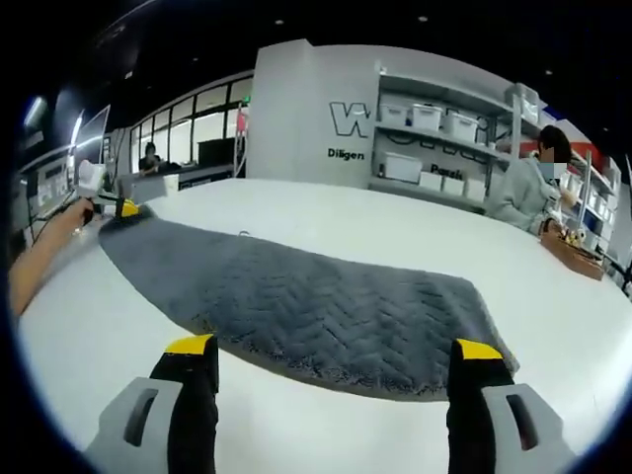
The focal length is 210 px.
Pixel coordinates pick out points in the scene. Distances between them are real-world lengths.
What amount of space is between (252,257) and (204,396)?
20.7 centimetres

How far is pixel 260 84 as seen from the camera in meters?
2.10

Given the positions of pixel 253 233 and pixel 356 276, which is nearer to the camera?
pixel 356 276

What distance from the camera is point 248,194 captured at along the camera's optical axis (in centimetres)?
68.6

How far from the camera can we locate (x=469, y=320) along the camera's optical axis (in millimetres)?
164

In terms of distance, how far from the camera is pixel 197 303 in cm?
17.0

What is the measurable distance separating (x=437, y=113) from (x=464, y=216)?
138.3cm

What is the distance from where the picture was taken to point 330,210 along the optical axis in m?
0.54

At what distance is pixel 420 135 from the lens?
2.05 metres

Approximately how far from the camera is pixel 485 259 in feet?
1.14

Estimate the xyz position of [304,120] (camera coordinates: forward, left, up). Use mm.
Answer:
(2325, 297, 1612)

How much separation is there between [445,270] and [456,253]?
0.10 m

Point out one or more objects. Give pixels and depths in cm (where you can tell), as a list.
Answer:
- seated person (528, 188)
- wicker basket (572, 251)
- towel (326, 306): 19.1 cm

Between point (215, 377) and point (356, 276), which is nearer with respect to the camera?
point (215, 377)

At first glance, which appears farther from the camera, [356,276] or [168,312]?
[356,276]

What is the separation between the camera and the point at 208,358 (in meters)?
0.08

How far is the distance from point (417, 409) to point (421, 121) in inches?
80.88

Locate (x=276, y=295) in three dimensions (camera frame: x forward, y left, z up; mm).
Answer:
(198, 51, -49)
